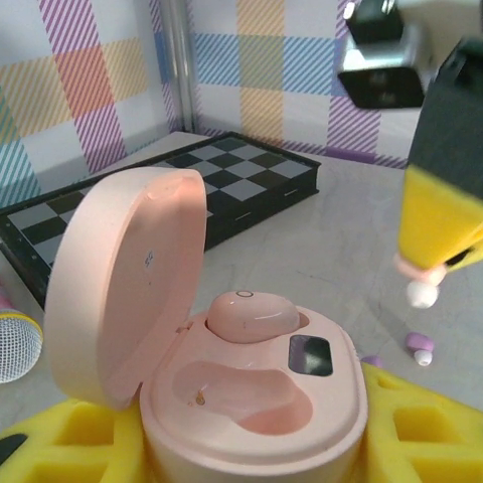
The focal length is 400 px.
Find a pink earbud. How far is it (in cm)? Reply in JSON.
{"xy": [243, 316], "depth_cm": 8.1}
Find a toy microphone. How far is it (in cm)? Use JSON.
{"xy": [1, 347], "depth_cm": 28.0}
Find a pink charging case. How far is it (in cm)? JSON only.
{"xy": [235, 413], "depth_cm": 6.3}
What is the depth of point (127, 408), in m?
0.07
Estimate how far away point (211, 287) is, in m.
0.38
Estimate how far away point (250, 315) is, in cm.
8.1
